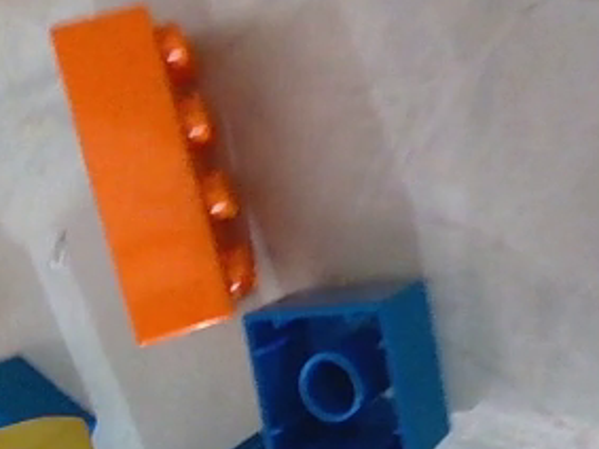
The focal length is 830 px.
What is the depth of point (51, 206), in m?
0.21
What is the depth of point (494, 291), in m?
0.17
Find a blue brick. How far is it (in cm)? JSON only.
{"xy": [348, 375], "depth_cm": 16.3}
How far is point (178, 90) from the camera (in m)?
0.17
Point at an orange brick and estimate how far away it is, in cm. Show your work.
Pixel: (147, 168)
Endpoints: (113, 11), (204, 326)
Span in pixels = √((204 - 113)² + (326 - 11)²) = 328 px
Actual span ≈ 6.3 cm
Distance from the camera = focal length × actual span / span in pixels = 830 × 6.3 / 328 = 15.9 cm
